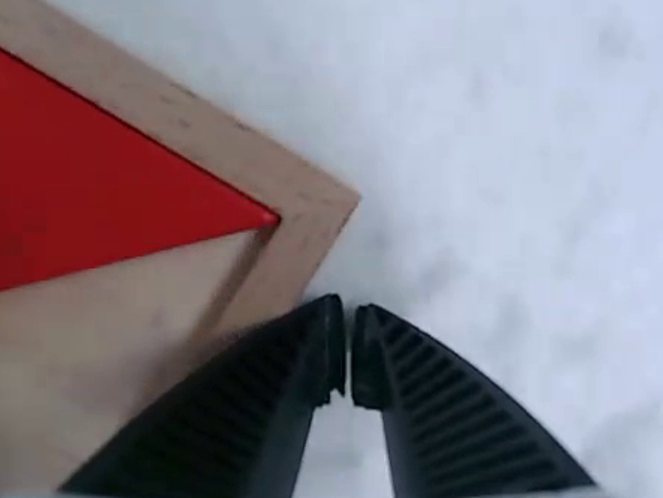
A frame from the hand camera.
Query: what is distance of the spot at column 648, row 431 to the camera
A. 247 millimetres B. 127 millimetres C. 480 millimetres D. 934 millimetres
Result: B
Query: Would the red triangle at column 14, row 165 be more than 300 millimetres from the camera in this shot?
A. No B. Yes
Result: A
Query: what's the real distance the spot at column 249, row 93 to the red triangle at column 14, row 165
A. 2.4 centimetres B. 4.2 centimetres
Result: B
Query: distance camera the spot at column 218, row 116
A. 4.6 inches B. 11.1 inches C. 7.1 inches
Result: A
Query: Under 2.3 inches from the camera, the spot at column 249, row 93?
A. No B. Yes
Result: A
